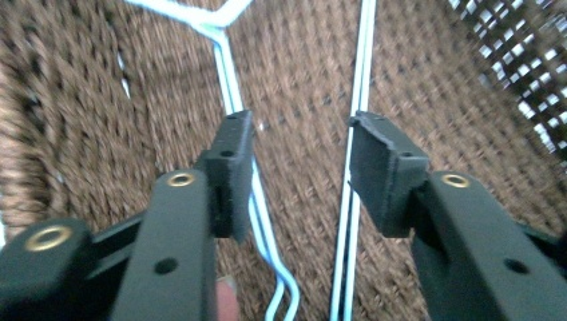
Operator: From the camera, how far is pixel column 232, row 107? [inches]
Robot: Approximately 7.8 inches.
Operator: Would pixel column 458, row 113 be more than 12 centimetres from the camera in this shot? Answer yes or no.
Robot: Yes.
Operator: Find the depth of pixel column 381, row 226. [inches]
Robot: Approximately 3.5 inches.
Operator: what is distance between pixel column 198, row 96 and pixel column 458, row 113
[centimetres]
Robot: Approximately 18.2 centimetres.
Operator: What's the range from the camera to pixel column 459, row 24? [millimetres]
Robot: Approximately 221 millimetres.
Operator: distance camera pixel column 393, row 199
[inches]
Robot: Approximately 3.4 inches.
